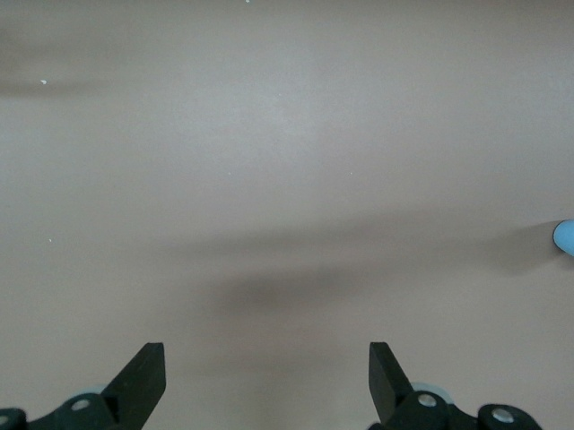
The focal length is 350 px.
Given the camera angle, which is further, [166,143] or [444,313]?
[444,313]

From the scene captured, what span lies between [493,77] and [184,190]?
522 millimetres

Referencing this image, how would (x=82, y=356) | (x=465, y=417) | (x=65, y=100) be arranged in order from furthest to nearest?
(x=82, y=356)
(x=65, y=100)
(x=465, y=417)

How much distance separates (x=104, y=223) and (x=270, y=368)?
375 millimetres

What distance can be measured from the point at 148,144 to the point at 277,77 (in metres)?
0.227

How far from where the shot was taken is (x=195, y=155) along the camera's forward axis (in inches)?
21.62

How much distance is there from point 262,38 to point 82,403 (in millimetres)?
532

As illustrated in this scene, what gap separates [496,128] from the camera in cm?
55.6

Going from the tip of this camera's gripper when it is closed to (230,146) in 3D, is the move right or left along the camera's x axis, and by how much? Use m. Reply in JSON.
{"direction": "left", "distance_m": 0.084}

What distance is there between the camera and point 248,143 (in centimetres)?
54.9

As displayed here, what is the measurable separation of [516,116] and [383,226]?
274 millimetres

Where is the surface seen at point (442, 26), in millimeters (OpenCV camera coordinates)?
(234, -295, 527)

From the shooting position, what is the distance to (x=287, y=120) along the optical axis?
54.4 centimetres

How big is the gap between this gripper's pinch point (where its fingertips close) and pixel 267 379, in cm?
50.5

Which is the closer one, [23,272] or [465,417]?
[465,417]

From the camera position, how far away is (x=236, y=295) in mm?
594

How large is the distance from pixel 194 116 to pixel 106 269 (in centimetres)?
29.3

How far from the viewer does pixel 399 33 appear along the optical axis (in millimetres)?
527

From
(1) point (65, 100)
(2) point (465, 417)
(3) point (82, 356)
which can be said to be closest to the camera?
(2) point (465, 417)

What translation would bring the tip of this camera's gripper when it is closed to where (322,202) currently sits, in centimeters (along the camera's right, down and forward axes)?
(6.4, -9.0, 40.6)

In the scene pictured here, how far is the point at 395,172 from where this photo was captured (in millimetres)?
562

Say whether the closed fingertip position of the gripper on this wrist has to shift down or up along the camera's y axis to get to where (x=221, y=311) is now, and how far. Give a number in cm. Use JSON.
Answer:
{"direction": "down", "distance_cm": 9.7}

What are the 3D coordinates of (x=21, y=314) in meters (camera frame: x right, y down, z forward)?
(-0.452, 0.162, 0.581)

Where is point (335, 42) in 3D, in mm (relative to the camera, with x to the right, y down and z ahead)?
(70, -269, 527)

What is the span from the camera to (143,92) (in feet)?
1.736

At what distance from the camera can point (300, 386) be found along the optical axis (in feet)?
2.034

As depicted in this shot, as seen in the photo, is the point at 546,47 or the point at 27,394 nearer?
the point at 546,47
